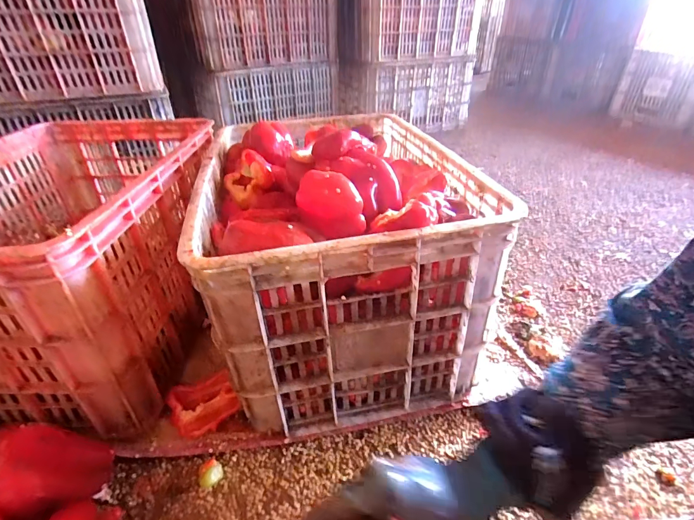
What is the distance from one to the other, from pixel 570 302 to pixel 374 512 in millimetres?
619

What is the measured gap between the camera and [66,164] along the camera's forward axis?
79.2 centimetres

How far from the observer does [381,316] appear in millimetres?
419

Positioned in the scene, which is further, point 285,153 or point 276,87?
point 276,87

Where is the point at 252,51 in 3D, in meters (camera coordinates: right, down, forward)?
(-0.333, -0.740, 1.331)

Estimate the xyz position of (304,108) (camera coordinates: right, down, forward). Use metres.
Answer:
(-0.170, -0.612, 1.516)

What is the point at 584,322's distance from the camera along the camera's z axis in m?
0.676

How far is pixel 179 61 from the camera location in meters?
1.402

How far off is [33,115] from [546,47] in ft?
7.994

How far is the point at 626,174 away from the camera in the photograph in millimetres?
1269

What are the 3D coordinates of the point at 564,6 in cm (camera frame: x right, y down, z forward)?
(118.0, -137.9, 203.6)

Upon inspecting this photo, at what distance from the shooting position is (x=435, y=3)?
147.9 centimetres

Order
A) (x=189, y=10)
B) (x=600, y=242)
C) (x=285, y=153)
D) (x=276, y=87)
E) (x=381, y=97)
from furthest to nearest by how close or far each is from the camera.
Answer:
(x=381, y=97), (x=276, y=87), (x=189, y=10), (x=600, y=242), (x=285, y=153)

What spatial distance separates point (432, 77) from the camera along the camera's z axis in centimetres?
161.6

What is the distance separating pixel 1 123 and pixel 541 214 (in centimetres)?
138.4

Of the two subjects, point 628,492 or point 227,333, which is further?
point 628,492

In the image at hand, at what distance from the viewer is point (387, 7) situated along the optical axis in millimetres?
1394

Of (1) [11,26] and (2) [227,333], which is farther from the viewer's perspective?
(1) [11,26]

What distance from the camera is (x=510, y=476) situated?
0.964ft

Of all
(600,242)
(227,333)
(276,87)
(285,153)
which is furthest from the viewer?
(276,87)

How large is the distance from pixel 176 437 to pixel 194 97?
1411 mm

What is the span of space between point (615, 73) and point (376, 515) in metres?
2.389

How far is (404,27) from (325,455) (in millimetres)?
1587
